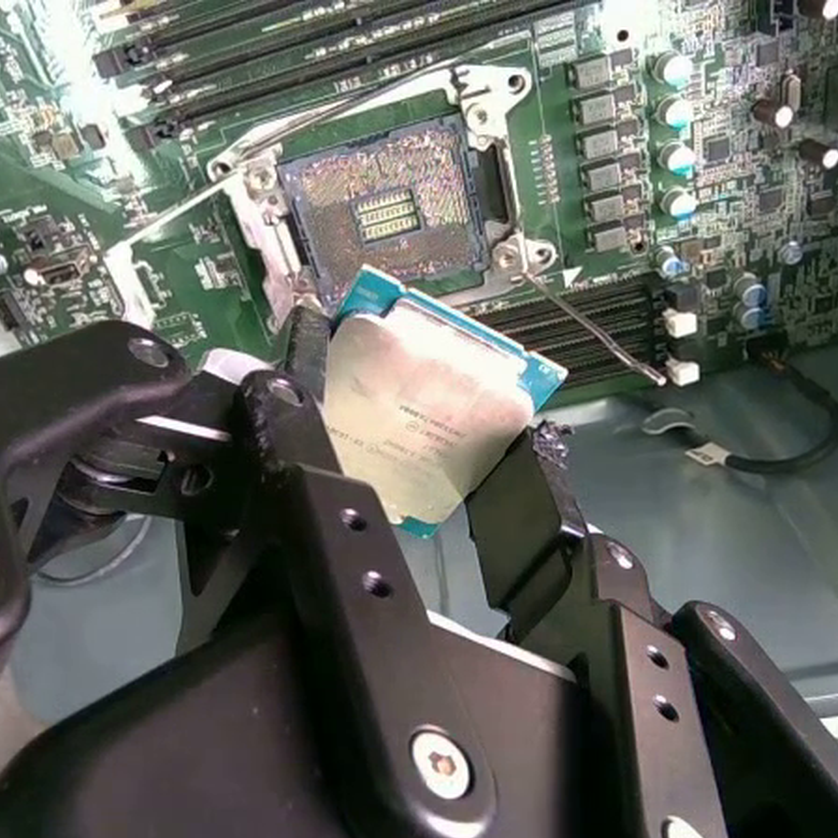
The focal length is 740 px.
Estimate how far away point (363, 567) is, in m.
0.08
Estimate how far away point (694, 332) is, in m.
0.25
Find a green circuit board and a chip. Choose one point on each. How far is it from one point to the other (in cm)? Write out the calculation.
Green circuit board: at (70, 120), depth ≈ 22.8 cm
Chip: at (390, 201), depth ≈ 23.9 cm
Offset across the image ≈ 10.2 cm
Depth offset = 23.9 − 22.8 = 1.1 cm
Straight-line distance = √(offset across the image² + depth offset²) = √(10.2² + 1.1²) = 10.3 cm
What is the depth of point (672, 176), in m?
0.23
